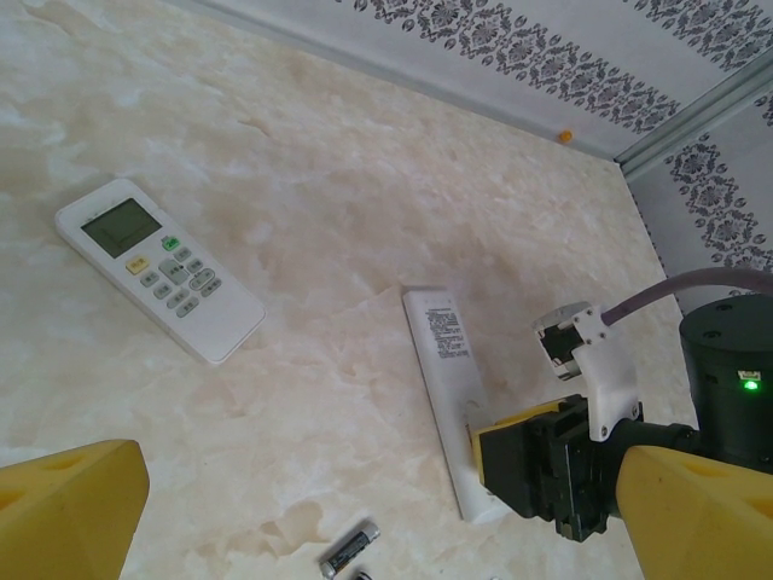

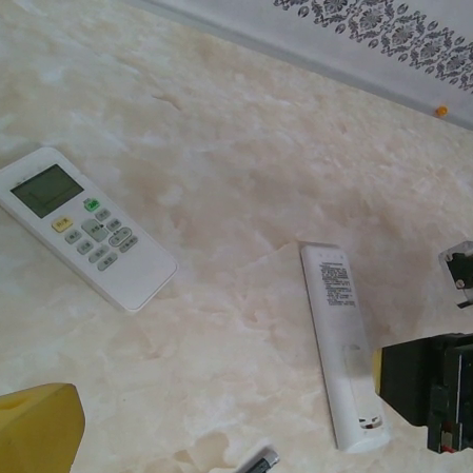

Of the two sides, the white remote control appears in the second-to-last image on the left.
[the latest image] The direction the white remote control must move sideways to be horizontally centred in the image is right.
